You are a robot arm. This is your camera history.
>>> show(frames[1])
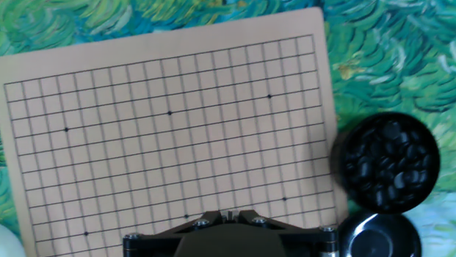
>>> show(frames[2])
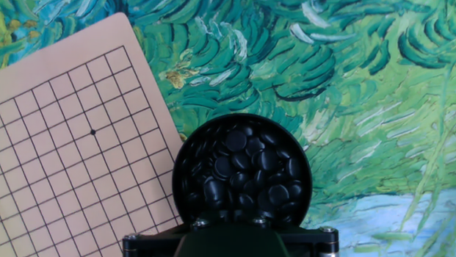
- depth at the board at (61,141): 14.4 inches
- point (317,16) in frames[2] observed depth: 13.4 inches
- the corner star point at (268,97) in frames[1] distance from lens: 17.7 inches
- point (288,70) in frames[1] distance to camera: 17.6 inches
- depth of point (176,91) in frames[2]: 14.0 inches
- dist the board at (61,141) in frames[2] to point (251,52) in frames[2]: 9.0 inches
